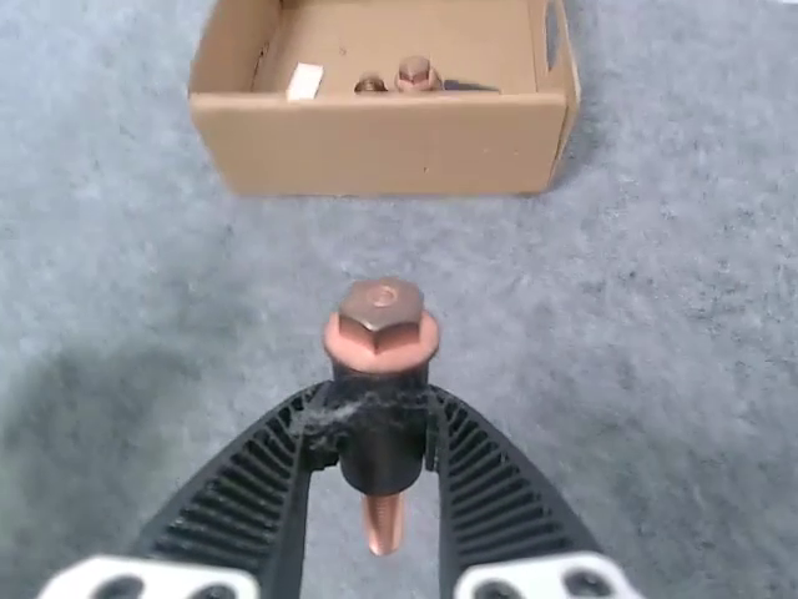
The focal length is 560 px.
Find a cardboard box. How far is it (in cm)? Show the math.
Location: (373, 144)
Edge pixels: (190, 97), (580, 97)
Span in pixels = 580 - 190 = 390 px
True span ≈ 18.9 cm
Depth = focal length × true span / span in pixels = 560 × 18.9 / 390 = 27.1 cm
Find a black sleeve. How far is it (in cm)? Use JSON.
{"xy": [373, 454], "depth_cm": 11.9}
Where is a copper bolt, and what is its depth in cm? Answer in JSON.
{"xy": [380, 327], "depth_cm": 10.9}
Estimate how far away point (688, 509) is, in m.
0.238
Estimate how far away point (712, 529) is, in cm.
23.4
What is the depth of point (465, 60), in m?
0.375
